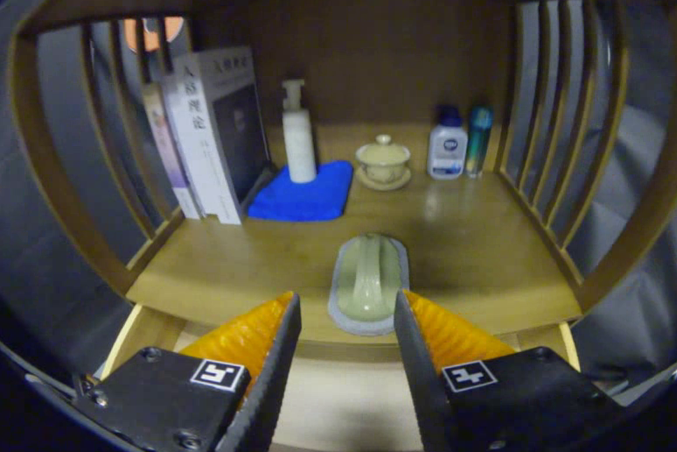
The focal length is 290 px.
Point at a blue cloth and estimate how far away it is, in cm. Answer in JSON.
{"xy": [286, 201], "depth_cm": 40.2}
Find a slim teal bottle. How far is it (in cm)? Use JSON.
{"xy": [480, 123], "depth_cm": 41.6}
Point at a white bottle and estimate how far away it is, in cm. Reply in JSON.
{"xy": [449, 136], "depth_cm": 42.6}
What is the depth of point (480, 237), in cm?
34.3
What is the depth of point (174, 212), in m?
0.381
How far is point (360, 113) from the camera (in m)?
0.452
